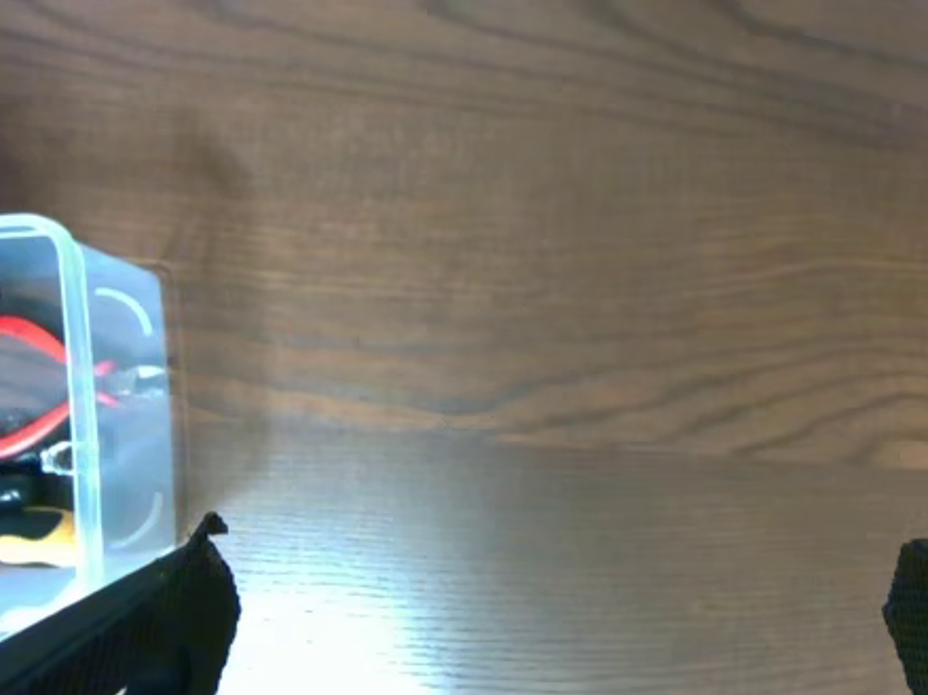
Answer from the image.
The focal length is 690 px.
fingertips → the screwdriver @ (20, 537): 38.1 centimetres
